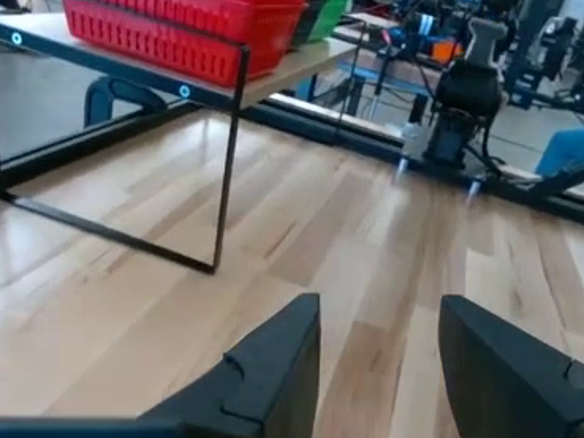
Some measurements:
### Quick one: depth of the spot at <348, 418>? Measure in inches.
12.2 in

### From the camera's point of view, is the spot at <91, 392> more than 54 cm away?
Nope

